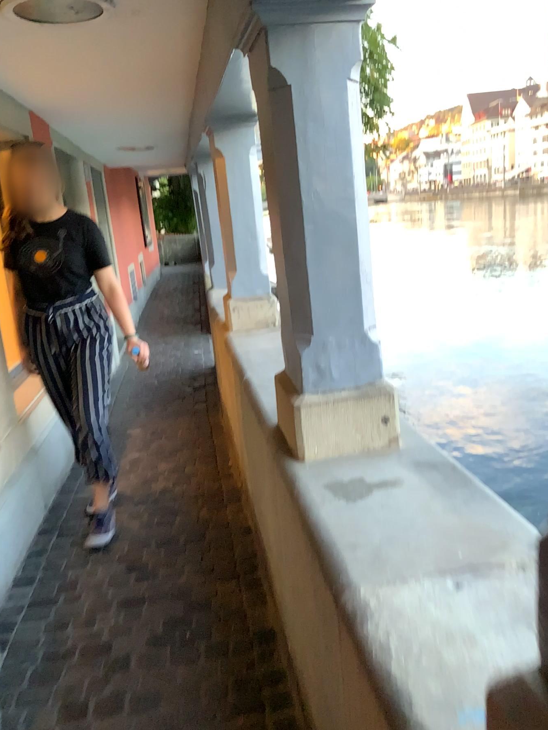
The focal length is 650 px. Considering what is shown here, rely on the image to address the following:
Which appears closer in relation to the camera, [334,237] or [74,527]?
[334,237]

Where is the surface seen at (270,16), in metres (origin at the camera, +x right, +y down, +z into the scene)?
(-0.01, -0.81, 1.50)

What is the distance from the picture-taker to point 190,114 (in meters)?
4.34

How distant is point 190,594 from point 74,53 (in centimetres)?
228

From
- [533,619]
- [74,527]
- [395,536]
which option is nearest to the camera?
[533,619]

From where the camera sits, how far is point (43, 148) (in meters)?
2.79

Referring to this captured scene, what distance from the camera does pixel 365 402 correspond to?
172 centimetres

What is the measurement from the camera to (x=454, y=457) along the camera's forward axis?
1.69m

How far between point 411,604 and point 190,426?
132 inches

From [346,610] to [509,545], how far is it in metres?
0.35

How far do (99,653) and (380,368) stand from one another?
4.23ft

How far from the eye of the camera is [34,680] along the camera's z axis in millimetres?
2014

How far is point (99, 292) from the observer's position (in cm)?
294

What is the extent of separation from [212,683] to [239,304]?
2.16 m

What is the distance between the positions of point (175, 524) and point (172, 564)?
14.3 inches

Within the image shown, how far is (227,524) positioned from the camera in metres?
2.98

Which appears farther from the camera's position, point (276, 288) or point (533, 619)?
point (276, 288)

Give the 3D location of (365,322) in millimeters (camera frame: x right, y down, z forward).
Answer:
(241, -111, 1717)

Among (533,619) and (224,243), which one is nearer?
(533,619)

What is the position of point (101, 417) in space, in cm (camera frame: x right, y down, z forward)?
(-76, 23, 289)

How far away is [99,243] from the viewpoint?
2.89 m

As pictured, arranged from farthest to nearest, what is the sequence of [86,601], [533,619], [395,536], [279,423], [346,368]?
[86,601]
[279,423]
[346,368]
[395,536]
[533,619]

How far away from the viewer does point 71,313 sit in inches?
112
